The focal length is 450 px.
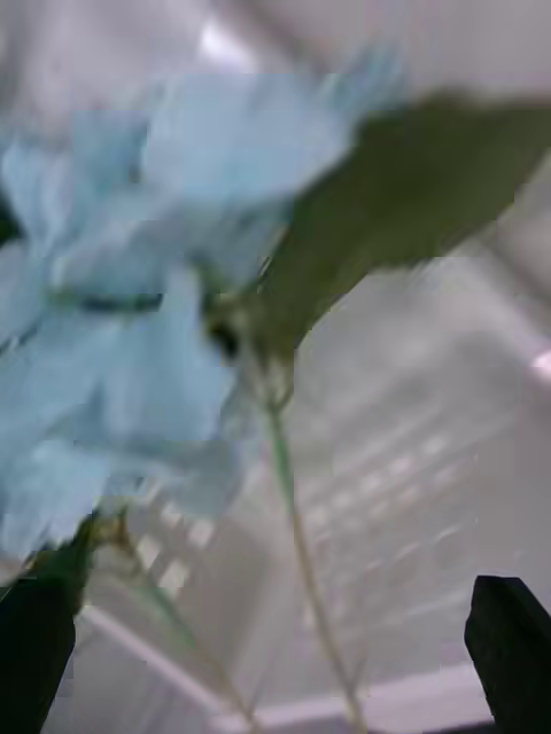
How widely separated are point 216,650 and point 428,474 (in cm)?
17.0

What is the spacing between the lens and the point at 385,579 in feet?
0.774

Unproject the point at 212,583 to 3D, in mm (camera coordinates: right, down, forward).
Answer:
(-40, 144, 298)

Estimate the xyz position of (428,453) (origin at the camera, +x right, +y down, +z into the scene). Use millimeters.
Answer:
(90, 50, 260)

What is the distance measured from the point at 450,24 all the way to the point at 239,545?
0.316 meters

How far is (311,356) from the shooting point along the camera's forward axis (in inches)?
10.13

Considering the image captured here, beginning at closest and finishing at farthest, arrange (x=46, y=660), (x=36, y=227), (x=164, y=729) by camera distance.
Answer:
(x=46, y=660) < (x=36, y=227) < (x=164, y=729)

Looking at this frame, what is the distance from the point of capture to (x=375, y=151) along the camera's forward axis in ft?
0.591

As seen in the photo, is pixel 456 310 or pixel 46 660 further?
pixel 456 310

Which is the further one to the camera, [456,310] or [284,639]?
[284,639]

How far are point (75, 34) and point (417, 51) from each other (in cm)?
15.6

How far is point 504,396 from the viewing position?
0.747 feet

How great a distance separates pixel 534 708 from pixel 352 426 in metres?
0.193

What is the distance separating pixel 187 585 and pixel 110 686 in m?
1.511

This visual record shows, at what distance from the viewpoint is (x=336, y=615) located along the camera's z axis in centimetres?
24.8

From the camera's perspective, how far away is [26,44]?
0.214 meters

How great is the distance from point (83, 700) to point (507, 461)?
5.465ft

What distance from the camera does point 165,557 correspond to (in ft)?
0.949

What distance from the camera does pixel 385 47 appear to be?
18.0 cm

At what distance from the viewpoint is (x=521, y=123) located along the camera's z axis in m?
0.173

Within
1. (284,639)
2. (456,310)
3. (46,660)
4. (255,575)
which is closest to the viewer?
(46,660)

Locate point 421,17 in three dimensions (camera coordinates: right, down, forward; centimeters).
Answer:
(5.7, -13.5, 17.2)

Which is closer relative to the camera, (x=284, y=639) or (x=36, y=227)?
(x=36, y=227)
